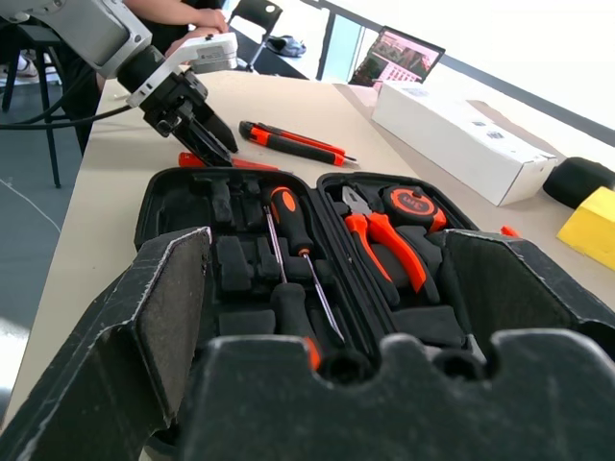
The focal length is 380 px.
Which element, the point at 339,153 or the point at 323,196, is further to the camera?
the point at 339,153

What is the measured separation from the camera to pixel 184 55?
0.336 metres

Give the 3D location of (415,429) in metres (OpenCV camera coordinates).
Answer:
(0.012, 0.022, 0.040)

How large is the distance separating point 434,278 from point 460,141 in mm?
273

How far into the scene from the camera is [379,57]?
1.162m

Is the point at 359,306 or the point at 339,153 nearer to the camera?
the point at 359,306

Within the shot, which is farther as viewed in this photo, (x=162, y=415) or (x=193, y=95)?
(x=193, y=95)

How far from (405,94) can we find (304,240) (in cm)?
37.2

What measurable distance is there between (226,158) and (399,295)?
0.210 meters

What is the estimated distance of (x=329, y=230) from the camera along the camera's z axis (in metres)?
0.307

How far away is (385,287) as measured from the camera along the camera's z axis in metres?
0.270

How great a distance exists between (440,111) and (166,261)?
1.740 feet

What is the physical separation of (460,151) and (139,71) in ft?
1.277

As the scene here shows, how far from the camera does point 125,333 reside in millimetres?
58

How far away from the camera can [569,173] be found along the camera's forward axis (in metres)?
0.509

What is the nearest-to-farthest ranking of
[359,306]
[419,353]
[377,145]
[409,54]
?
[419,353]
[359,306]
[377,145]
[409,54]

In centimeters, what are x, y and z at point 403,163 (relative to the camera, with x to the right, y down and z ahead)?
(13.1, -8.6, 51.0)

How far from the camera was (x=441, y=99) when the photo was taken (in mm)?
581

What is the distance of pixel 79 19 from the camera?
12.13 inches

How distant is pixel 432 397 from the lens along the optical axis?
0.044 metres

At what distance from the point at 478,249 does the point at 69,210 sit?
0.319m

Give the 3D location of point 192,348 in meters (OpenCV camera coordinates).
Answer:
(-0.024, 0.026, 0.082)

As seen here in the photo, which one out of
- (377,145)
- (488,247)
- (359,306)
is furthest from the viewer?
(377,145)
